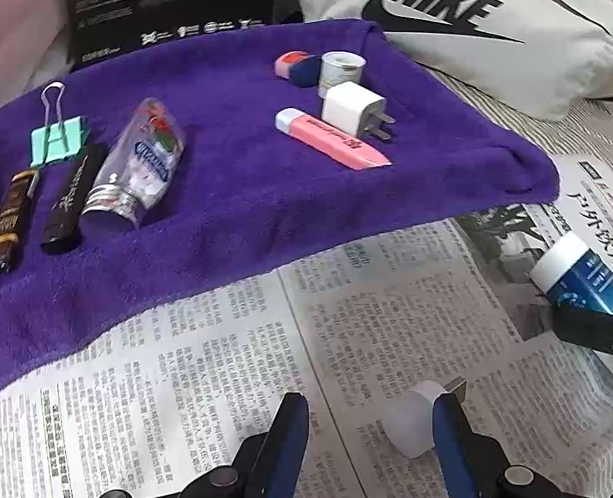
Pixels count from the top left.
Question: What's the range from the camera to the point at [580, 78]? Answer in a sentence.
Answer: In camera coordinates, the point at [580, 78] has a depth of 25.4 centimetres.

Question: Work out how far the point at [337, 125] is from the point at [267, 273]. Answer in a sentence.
Answer: Measured in 3D, the distance from the point at [337, 125] to the point at [267, 273] is 11.3 centimetres.

Question: Of the point at [364, 278] and the point at [462, 38], which has the smaller depth? Answer in a sentence.
Answer: When the point at [364, 278] and the point at [462, 38] are compared by distance to the camera, the closer is the point at [364, 278].

Question: Tell me the distance from the viewpoint to the point at [337, 125]. Answer in a sentence.
Answer: From the lens, the point at [337, 125] is about 23.4 centimetres away.

Question: What depth would a depth sensor at the camera report for the point at [501, 123]? Answer in a sentence.
Answer: The distance between the camera and the point at [501, 123] comes out to 28.7 centimetres.

Question: Between the point at [267, 273] and the point at [336, 421], what's closest to the camera? Answer in a sentence.
Answer: Of the point at [336, 421] and the point at [267, 273], the one nearer the lens is the point at [336, 421].

